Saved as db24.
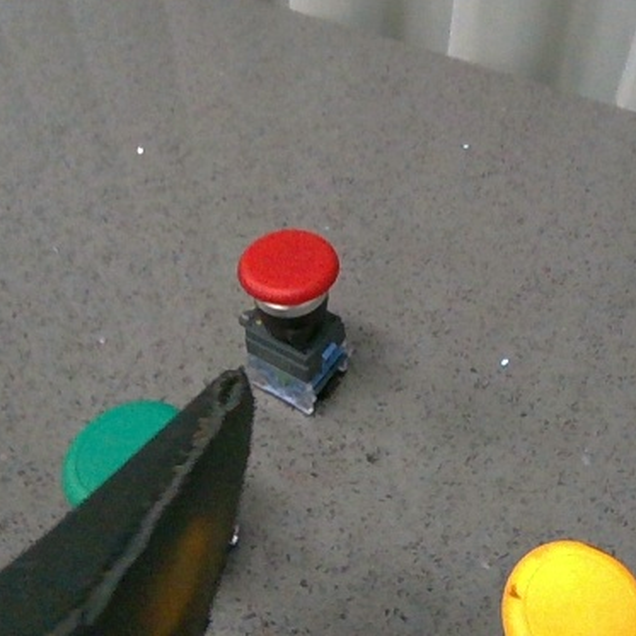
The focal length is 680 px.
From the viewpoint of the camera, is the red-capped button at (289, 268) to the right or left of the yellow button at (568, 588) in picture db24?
left
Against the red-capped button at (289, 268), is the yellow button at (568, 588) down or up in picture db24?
down
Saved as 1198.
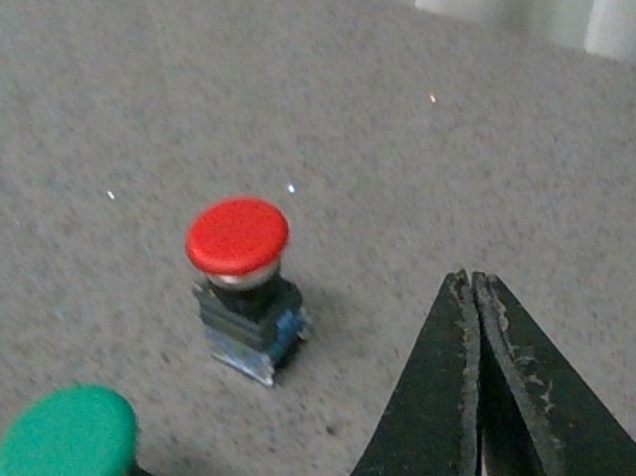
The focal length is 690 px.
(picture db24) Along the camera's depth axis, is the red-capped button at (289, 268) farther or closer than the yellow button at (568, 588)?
farther
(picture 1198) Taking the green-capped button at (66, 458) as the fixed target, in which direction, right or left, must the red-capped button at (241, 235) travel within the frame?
left
